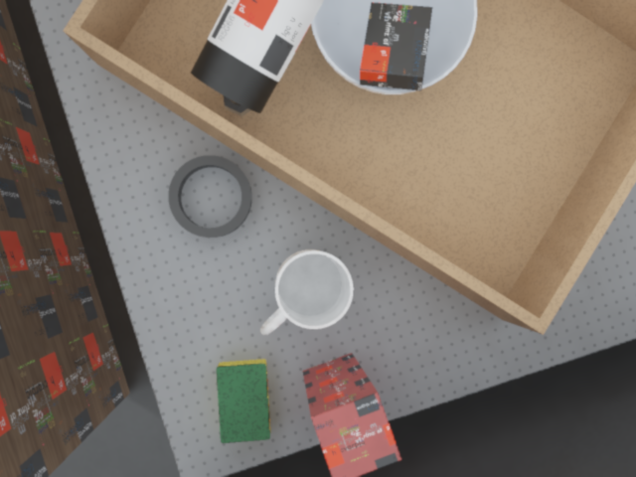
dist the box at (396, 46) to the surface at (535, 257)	31.6 cm
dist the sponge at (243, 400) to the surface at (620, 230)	52.6 cm
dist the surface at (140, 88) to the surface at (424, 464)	55.1 cm
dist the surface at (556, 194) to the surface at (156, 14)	55.1 cm
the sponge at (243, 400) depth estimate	72.2 cm
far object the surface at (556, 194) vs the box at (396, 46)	The surface at (556, 194)
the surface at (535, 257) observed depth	76.1 cm
